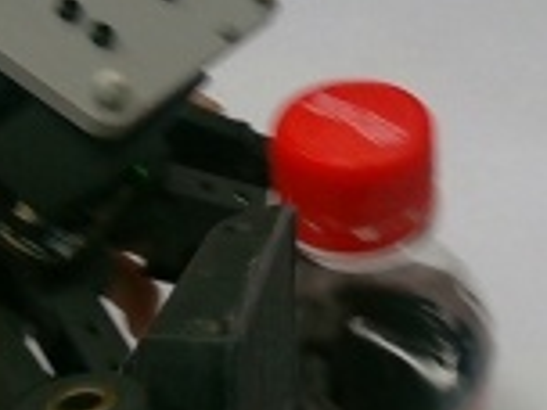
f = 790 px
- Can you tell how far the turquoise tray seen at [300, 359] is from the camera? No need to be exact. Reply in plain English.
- I don't see the turquoise tray anywhere in the frame.
